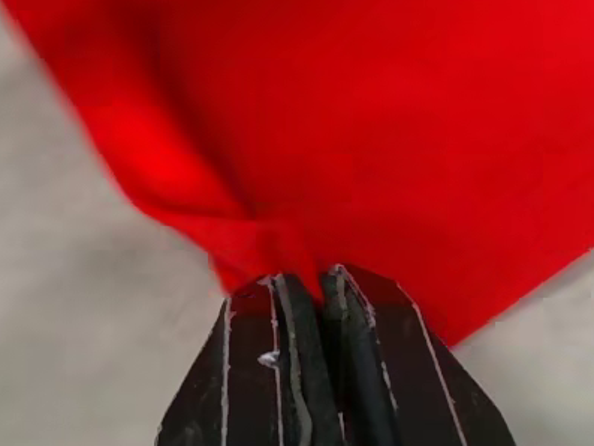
Query: Quick one: depth of the spot at [100, 195] (millimeters)?
Result: 124 mm
Query: The spot at [0, 2] farther than the spot at [555, 261] by (millimeters)?
Result: 22 mm
Query: What's the straight distance from the spot at [0, 2] over to the spot at [498, 261] (millimeters)?
Result: 128 mm
Query: Answer this for the image: the spot at [530, 316] closer to the camera than the spot at [2, 57]?
Result: yes
Query: Depth of the spot at [298, 114] from the viewer (millimeters)?
Result: 119 mm
Query: Checking: how far is the spot at [498, 261] from my camera right now (millimeters)?
Result: 112 mm
